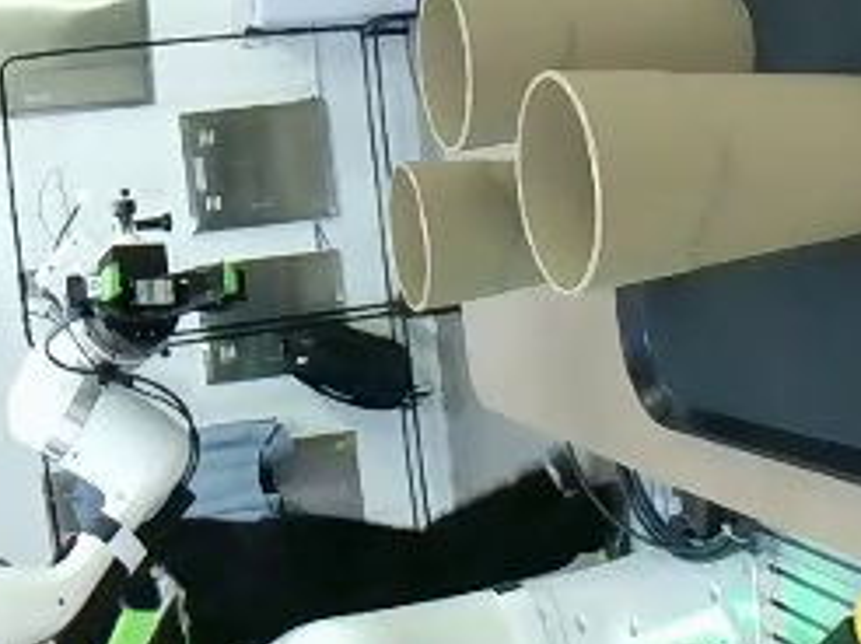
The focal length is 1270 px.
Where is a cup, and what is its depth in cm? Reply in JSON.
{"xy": [491, 33], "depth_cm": 57.1}
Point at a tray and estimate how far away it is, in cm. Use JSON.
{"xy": [820, 351], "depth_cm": 61.4}
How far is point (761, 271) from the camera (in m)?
0.658
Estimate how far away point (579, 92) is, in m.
0.453
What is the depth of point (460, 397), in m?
4.448
